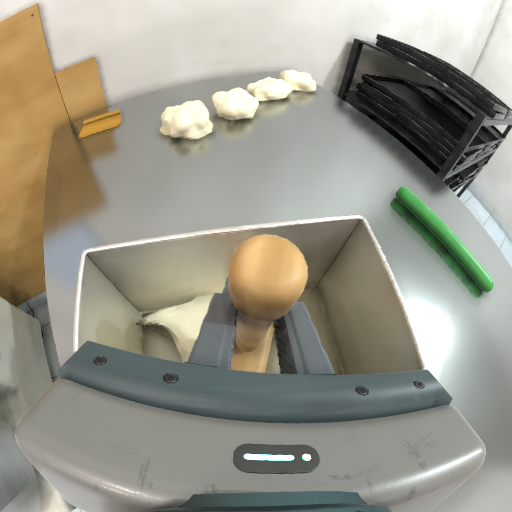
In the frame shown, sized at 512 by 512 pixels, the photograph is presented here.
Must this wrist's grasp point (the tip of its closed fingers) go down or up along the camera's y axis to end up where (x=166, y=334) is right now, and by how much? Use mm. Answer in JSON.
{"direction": "down", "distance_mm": 70}

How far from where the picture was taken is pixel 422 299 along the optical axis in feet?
1.18

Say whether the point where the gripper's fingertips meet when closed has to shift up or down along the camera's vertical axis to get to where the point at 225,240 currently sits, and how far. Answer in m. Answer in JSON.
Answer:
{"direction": "up", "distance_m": 0.041}

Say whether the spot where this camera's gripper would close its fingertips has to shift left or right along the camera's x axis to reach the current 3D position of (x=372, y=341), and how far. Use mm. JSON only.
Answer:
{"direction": "right", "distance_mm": 120}

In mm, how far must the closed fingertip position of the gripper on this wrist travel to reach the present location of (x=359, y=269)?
116

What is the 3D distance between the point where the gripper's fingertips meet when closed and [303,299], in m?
0.15

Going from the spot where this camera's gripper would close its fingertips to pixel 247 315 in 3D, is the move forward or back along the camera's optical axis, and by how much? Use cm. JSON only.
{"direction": "back", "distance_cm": 8.1}

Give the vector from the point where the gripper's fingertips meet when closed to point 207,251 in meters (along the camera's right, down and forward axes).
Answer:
(-0.045, -0.032, 0.022)

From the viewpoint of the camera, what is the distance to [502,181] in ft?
5.36

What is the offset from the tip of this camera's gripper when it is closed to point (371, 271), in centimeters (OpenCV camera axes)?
(11.2, -1.2, 2.2)

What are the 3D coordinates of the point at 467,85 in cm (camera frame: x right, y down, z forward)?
(76.9, -62.0, 53.2)

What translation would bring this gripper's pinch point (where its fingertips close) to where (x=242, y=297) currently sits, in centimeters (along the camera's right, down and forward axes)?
(-0.6, -0.9, -9.6)

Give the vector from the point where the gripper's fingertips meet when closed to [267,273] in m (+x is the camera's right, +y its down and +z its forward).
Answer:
(0.005, -0.020, -0.098)

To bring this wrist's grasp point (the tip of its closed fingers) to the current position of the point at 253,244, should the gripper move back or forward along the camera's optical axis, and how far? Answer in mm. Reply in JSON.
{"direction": "back", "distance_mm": 91}

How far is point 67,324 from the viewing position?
285 mm

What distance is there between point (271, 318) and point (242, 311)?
15 millimetres

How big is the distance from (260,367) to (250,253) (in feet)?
0.56

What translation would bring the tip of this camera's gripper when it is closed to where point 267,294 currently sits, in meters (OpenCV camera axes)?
(0.004, -0.011, -0.101)

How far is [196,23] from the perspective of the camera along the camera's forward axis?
53.1cm
